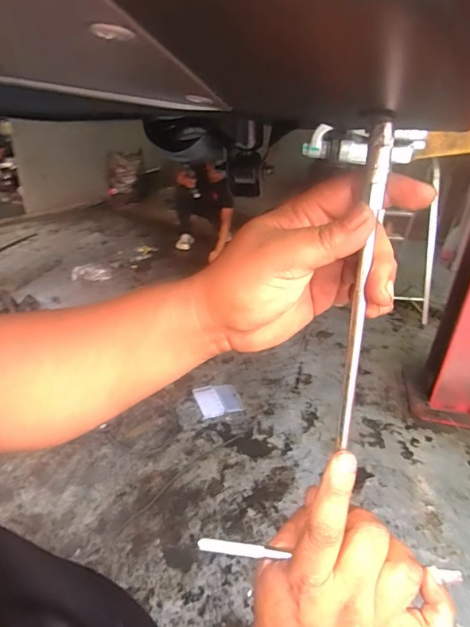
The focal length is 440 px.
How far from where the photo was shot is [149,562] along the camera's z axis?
1.505 meters

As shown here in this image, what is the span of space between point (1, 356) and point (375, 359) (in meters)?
2.484

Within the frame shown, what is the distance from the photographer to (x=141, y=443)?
77.67 inches

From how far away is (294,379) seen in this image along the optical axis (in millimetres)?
2424

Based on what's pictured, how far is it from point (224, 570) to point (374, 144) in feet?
5.163

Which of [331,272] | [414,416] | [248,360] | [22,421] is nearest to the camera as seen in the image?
[331,272]

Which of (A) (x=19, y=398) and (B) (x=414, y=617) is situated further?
(A) (x=19, y=398)

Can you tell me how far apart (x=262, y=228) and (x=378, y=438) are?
2033 millimetres

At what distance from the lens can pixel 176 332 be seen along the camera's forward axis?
0.995ft

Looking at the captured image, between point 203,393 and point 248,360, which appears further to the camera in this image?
point 248,360

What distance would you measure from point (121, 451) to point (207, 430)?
390 millimetres

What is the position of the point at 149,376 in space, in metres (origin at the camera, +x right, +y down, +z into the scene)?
(-0.063, 0.047, 0.329)

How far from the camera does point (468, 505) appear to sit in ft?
5.812

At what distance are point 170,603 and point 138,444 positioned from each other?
0.694m

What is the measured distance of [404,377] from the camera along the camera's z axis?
246.7 centimetres

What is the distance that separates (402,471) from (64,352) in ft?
6.347

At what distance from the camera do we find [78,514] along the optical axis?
65.36 inches

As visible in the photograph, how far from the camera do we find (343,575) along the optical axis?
0.892 ft

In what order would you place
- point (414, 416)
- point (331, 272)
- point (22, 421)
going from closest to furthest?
1. point (331, 272)
2. point (22, 421)
3. point (414, 416)

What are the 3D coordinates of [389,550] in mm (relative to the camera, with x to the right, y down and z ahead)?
(100, 153, 282)

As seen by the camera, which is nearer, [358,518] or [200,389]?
[358,518]

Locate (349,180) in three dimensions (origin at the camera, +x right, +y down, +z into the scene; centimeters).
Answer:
(6.9, -8.0, 26.9)

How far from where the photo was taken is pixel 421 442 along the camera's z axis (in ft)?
6.724
